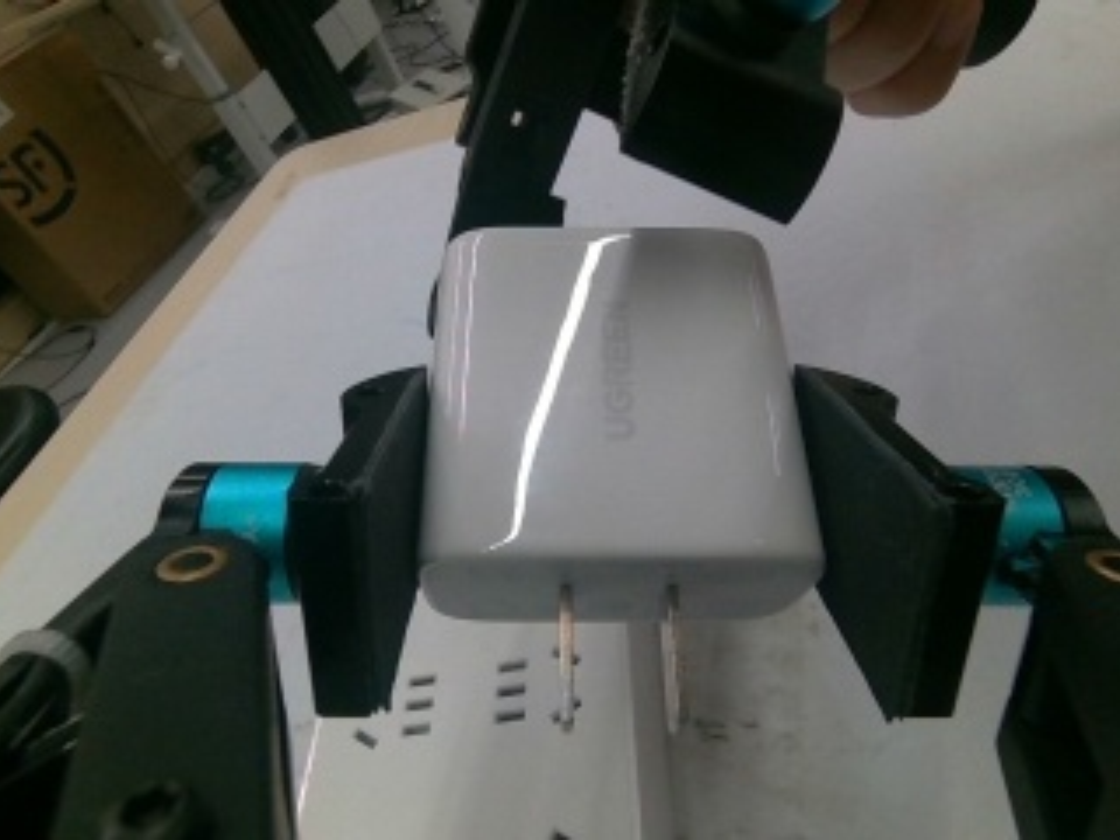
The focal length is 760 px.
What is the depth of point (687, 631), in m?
0.211
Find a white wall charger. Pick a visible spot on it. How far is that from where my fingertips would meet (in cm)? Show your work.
Where the fingertips would meet: at (607, 470), depth ≈ 11.4 cm
White wall charger: at (617, 481), depth ≈ 9.2 cm
Forward = object depth - fingertip depth = 9.2 - 11.4 = -2.2 cm
Right of the fingertips ≈ -0.1 cm
Down from the fingertips ≈ 0.0 cm
Straight-line distance = √(forward² + right² + down²) = √((-2.2)² + (-0.1)² + 0.0²) = 2.2 cm
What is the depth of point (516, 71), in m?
0.140
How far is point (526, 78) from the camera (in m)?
0.141
